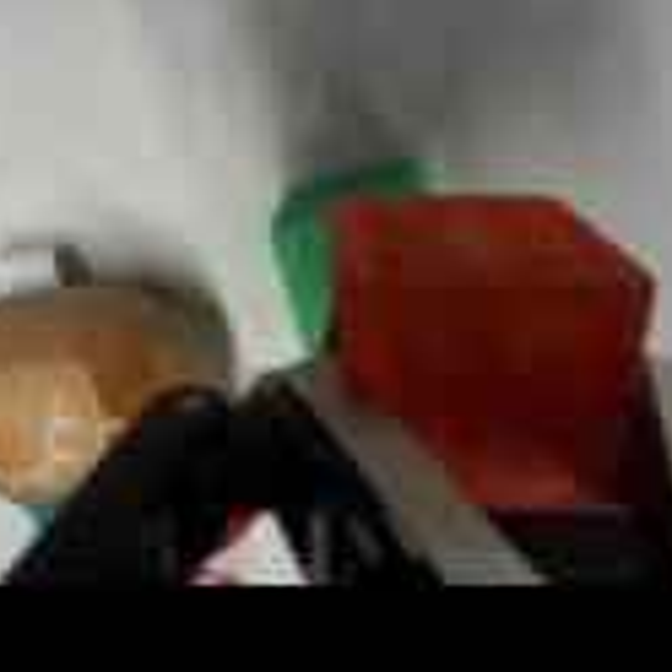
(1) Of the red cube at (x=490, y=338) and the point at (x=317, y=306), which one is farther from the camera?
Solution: The more distant is the point at (x=317, y=306).
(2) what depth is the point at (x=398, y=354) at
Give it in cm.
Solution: Somewhere near 11.0 centimeters.
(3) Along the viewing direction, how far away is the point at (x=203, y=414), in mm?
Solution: Close to 107 millimeters.
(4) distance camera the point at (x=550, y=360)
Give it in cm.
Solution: I'd say 11.1 centimeters.
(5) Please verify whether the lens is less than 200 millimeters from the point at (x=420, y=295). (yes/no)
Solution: Yes.
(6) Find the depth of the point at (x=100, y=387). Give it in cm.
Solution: That's 22.0 centimeters.
